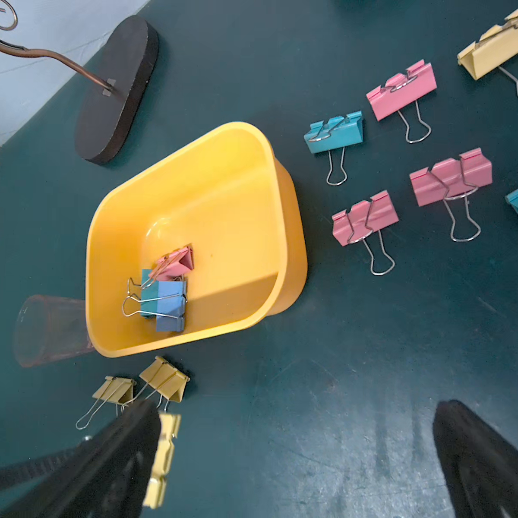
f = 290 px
Would shifting the yellow binder clip at (504, 42) a little to the right in the picture bring it closer to the blue clip at (343, 137) there?
=> no
If the arm must stay on the far side of the yellow binder clip at (504, 42) from the pink clip at (407, 87), which side of the yellow binder clip at (504, 42) should it be on, right or left?
=> right
Measuring sideways from the blue clip at (343, 137), which edge of the frame, left or right, could a ruler reach in the shortest distance?
=> right
If you stood behind the camera looking the way it points, which hand would be on the side of the pink clip at (407, 87): left or right?
=> right
